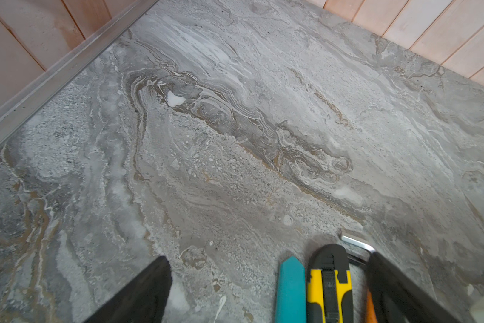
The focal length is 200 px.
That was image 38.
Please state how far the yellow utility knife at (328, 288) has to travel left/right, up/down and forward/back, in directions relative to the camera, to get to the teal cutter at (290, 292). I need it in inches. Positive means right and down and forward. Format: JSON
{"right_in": -1.3, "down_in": 0.1, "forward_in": -0.1}

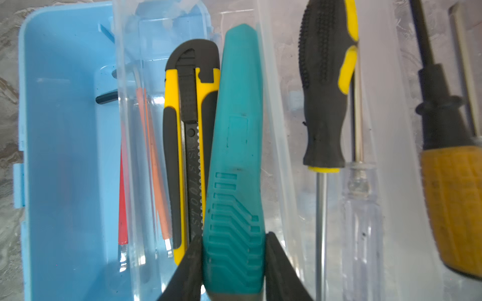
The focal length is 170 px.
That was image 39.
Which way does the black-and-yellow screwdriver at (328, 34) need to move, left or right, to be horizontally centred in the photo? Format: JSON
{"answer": "left"}

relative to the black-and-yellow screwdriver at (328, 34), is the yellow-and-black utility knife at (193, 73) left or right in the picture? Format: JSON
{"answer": "left"}

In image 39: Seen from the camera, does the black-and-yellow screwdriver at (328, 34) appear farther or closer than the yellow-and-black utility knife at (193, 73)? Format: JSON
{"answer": "closer"}

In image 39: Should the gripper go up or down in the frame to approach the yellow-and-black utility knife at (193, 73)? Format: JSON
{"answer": "up"}

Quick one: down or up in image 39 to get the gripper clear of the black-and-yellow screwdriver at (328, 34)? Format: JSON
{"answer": "down"}

